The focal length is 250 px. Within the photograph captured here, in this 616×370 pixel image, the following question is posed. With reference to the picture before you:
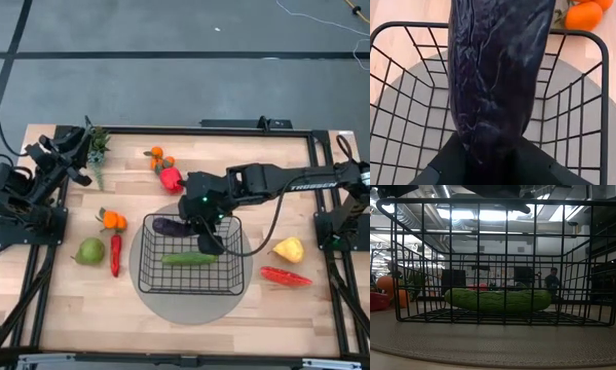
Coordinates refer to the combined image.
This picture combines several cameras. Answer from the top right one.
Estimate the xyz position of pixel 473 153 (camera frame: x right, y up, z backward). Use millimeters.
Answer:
(-6, -20, -81)

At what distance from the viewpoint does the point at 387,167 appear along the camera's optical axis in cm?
32.2

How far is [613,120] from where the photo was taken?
331mm

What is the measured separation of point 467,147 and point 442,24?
0.186 m

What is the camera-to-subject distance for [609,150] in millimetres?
320

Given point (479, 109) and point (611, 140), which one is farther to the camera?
point (611, 140)

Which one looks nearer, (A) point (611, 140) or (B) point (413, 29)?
(A) point (611, 140)

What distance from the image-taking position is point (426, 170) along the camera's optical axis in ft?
0.222

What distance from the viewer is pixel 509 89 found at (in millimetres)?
75

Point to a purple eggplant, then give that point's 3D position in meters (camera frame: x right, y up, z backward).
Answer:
(499,63), at (0.001, 0.008, -0.073)

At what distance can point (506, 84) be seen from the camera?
0.245 feet

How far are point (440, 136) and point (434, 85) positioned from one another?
74mm

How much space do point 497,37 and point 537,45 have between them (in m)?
0.011

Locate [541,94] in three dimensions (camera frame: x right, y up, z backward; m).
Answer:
(0.062, -0.003, -0.345)

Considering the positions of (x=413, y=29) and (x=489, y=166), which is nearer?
(x=489, y=166)

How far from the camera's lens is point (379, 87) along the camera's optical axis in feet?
1.190

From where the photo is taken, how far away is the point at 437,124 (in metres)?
0.339

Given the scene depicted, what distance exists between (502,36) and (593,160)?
0.946 ft
